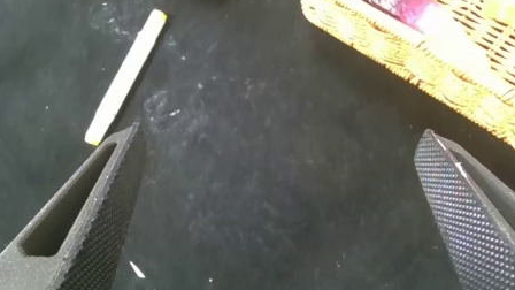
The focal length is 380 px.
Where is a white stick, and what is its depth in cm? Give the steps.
Pixel: (144, 44)
Opposite edges: (90, 142), (161, 12)
Size in pixels = sqrt((161 - 90)^2 + (142 - 12)^2) = 148 px
Actual size ≈ 15.4 cm
Distance from the camera = focal length * actual size / size in pixels = 380 * 15.4 / 148 = 39.5 cm
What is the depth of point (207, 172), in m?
0.335
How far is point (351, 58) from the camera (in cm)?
31.1
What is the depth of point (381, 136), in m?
0.287
